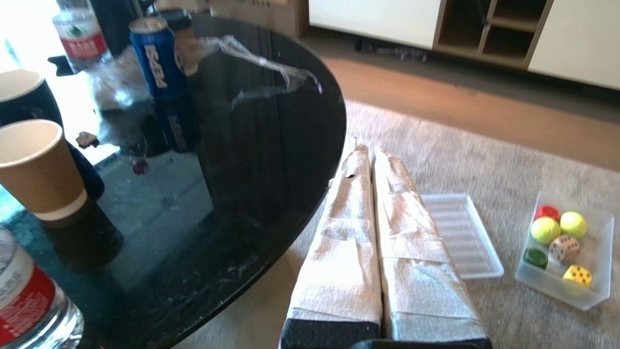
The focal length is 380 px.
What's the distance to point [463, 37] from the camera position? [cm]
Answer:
156.9 cm
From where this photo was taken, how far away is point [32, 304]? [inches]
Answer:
11.9 in
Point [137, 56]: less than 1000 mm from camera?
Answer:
yes
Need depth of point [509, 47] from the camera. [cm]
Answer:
149.8 cm
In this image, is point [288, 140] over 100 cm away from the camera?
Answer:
no
